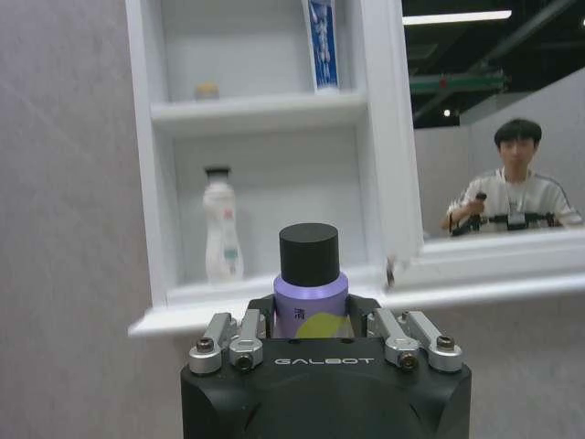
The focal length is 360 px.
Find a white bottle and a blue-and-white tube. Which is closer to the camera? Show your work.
White bottle: at (224, 264), depth ≈ 42.5 cm
Blue-and-white tube: at (313, 17), depth ≈ 47.1 cm
Comparison: 42.5 < 47.1
Answer: white bottle
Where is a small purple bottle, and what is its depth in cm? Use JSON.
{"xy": [309, 285], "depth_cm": 19.7}
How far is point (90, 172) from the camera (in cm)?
52.0
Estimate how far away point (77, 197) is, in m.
0.518
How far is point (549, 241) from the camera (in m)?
0.425
